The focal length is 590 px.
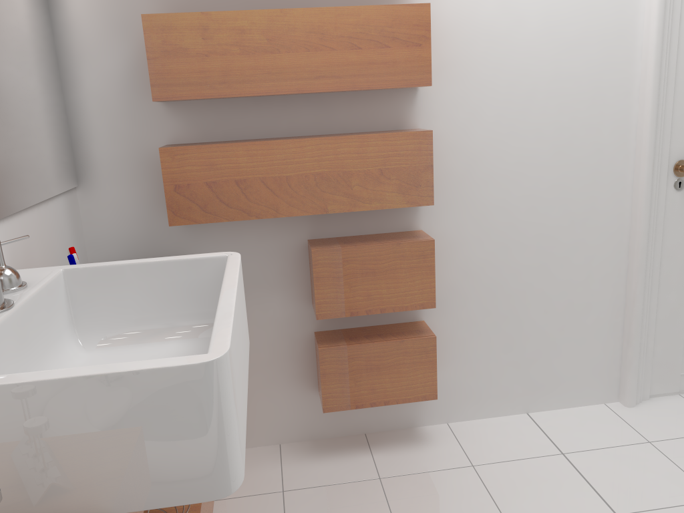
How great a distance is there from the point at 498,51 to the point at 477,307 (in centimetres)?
93

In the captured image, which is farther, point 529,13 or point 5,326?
point 529,13

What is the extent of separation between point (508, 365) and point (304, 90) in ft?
4.34

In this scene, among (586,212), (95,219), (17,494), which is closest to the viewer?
(17,494)

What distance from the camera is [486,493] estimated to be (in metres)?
1.93

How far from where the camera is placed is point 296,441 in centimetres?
229

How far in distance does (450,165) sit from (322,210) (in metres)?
0.52

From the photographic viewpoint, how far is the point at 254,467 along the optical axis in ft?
7.03

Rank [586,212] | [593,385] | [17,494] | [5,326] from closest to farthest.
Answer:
[17,494]
[5,326]
[586,212]
[593,385]

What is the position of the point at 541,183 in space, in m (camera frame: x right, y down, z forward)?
(0.73, -0.27, 2.17)

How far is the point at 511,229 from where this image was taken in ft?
7.21

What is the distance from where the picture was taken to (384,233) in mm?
2132

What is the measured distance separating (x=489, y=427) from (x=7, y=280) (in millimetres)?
1789

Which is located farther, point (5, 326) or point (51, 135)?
point (51, 135)

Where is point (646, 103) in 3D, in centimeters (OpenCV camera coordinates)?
(108, -55, 211)

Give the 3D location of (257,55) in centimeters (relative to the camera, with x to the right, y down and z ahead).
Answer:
(-25, -60, 178)

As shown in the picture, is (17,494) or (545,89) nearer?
(17,494)

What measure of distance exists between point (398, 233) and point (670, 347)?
4.13ft

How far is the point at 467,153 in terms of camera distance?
211 centimetres

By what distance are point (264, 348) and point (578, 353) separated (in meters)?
1.24

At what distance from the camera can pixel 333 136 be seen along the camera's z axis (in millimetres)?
1869

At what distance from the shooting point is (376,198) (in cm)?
193

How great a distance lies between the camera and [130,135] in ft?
6.37
